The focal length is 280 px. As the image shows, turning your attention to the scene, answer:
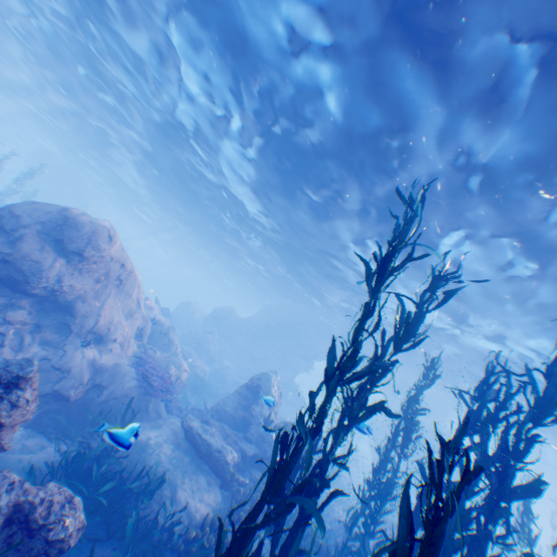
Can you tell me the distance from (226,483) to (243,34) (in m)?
14.8

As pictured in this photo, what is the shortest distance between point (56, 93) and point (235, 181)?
1766 centimetres

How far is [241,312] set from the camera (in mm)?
65625

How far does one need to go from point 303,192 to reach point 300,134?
3.41 m

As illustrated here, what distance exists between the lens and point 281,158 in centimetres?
1316

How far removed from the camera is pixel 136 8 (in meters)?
10.8

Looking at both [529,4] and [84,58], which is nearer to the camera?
[529,4]

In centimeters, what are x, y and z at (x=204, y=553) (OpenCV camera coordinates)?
(-142, 524, 531)

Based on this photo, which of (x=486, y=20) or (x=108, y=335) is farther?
(x=108, y=335)

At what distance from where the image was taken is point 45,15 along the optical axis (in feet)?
47.1

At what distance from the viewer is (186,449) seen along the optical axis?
30.7 ft

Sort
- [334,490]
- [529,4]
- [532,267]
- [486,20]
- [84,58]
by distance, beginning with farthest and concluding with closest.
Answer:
[84,58], [532,267], [486,20], [529,4], [334,490]

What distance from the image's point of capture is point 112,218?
5997 centimetres

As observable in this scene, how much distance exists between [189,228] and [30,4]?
1970 centimetres

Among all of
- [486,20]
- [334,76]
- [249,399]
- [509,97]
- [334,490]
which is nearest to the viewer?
[334,490]

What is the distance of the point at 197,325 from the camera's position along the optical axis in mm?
34219

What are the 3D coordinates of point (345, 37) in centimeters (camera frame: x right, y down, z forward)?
(184, -656, 760)

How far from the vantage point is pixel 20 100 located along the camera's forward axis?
93.6ft

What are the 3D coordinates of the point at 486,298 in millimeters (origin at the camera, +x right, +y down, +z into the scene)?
(9765, 962, 13102)

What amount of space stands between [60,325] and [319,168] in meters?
11.6

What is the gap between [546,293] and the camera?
10.8 meters

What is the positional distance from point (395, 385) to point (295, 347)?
11.5 metres
